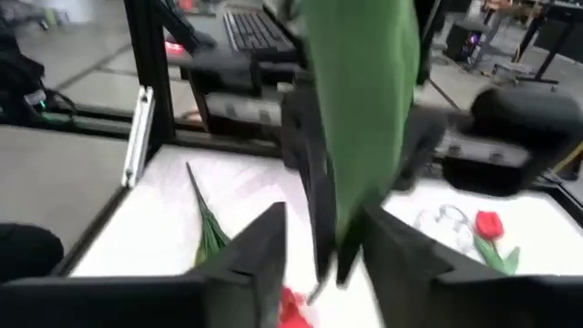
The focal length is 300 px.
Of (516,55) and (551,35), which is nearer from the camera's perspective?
(551,35)

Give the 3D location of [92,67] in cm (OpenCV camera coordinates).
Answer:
(-183.5, -88.0, 263.4)

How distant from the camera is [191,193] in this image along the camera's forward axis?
0.429 meters

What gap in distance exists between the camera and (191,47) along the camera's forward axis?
41.9cm

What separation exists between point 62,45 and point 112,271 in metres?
3.663

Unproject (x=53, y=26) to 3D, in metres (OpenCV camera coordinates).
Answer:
(-2.642, -1.508, 3.177)

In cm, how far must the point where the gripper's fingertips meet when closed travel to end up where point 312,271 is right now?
27.1

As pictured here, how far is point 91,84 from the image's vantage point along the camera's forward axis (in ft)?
7.861

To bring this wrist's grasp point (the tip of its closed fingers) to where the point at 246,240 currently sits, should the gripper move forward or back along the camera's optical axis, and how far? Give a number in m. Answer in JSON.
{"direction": "back", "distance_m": 0.035}

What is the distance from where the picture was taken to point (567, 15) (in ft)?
10.885

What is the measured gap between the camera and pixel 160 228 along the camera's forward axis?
374mm

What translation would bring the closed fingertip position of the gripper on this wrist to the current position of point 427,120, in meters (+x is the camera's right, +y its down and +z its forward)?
(0.052, -0.039, 0.029)

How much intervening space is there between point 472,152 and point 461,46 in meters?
4.809

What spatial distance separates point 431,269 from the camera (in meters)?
0.061

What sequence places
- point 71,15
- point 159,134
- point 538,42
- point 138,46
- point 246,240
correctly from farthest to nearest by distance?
point 538,42 > point 71,15 > point 159,134 > point 138,46 > point 246,240

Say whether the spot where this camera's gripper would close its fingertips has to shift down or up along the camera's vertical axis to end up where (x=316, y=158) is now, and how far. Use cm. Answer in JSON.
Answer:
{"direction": "up", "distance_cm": 2.2}

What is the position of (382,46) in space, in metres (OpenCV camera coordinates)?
(0.026, -0.035, 0.087)

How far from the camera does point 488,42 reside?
4019mm

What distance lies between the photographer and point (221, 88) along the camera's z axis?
157 mm

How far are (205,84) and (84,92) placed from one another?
2.707m

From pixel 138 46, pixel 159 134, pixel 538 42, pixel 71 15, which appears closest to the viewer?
pixel 138 46

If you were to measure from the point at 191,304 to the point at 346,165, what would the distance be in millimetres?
81

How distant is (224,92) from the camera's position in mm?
159

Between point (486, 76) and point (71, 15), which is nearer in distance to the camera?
point (71, 15)

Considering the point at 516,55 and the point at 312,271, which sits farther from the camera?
the point at 516,55

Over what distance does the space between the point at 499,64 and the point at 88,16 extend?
16.927 feet

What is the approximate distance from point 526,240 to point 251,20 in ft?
2.855
